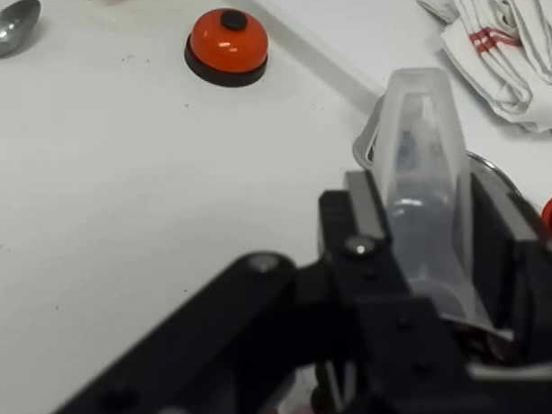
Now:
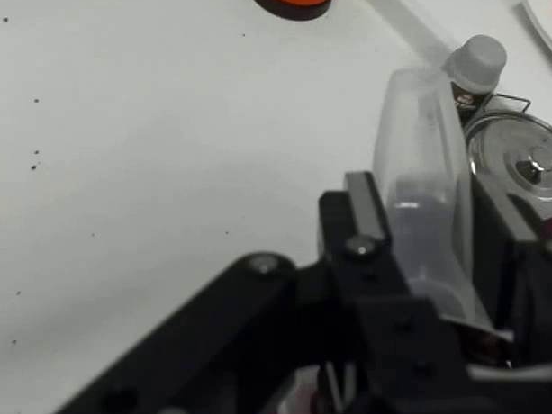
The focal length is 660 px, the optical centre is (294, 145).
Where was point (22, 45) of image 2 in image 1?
out of view
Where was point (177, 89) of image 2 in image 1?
[128, 162]
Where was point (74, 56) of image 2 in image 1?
[27, 142]
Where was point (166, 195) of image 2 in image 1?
[124, 261]
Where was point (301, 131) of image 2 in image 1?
[248, 187]
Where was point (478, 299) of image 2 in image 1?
on the gripper
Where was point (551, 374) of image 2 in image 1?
on the gripper
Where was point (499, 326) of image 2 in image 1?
on the gripper
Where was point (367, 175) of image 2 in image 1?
on the gripper
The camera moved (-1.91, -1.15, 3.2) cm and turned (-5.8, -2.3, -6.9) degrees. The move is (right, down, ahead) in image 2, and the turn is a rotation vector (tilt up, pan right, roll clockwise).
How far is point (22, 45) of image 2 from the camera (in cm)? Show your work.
Same point in image 1: out of view, so can't triangulate
Estimated depth ≈ 42.9 cm
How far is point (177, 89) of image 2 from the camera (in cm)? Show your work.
Same point in image 1: (128, 162)
Lens distortion: small
Without the rotation = (128, 162) rotated by (5.8, 2.3, 6.9) degrees = (158, 77)
Disparity in x = 158 - 177 = -19 px
Pixels from centre = 158 - 294 = -136 px
Depth = (focal length * move right - pixels from centre * move ahead) / disparity = (660 * (-1.91) - (-136) * 3.2) / (-19) = (-1260.6 - (-435.2)) / (-19) = -825.4 / (-19) = 43.4 cm
